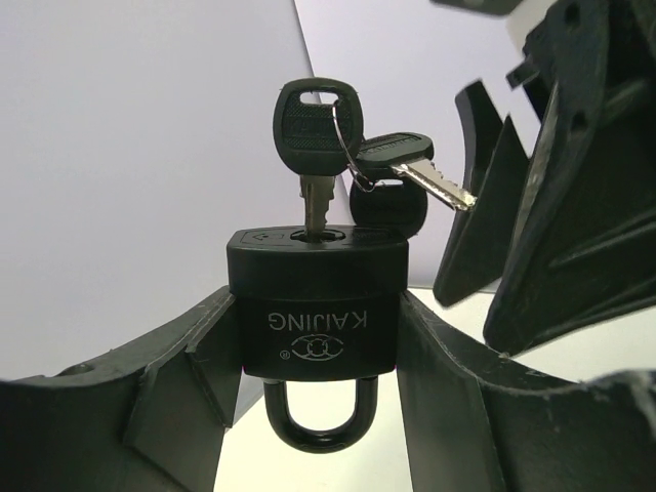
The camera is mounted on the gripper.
Q: Given the spot at (40, 25) and the spot at (246, 30), return the one farther from the camera.
A: spot at (246, 30)
Q: Find the distance between the spot at (422, 116) and the camera. In inches, please.
A: 28.0
Q: Farther one, the spot at (254, 261) or the spot at (393, 404)?
A: spot at (393, 404)
Q: distance from camera to the spot at (317, 461)? In inches, please.
A: 19.3
Q: how far away is the spot at (160, 156) from the camera in this shot
In inches, please.
A: 21.1
